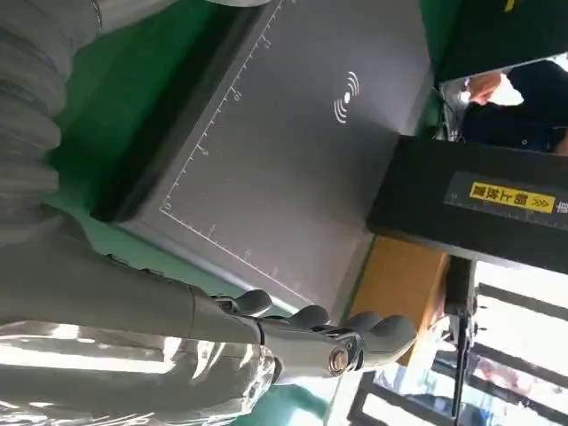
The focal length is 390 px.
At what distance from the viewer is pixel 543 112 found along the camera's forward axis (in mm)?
913

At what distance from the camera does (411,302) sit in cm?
59.0

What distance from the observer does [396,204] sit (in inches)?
19.90

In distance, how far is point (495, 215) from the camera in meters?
0.44

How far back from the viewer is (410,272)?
1.978 feet

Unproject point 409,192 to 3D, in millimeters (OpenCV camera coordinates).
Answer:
(169, -28, 502)

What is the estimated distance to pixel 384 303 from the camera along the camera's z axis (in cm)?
61.1

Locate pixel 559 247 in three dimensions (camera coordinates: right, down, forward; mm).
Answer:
(299, 37, 389)

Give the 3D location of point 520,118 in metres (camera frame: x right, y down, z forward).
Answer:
(0.602, -0.241, 0.926)

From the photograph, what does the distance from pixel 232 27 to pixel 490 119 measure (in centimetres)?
87.4

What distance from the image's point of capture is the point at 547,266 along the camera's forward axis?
0.39 metres

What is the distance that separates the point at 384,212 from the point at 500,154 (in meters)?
0.16

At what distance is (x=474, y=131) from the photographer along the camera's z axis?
943 mm

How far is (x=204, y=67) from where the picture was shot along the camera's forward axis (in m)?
0.27

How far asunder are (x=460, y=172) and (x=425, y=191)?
0.05 m

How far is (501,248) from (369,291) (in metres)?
0.25

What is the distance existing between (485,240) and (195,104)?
356 millimetres

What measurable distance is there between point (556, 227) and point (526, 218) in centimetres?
3.1
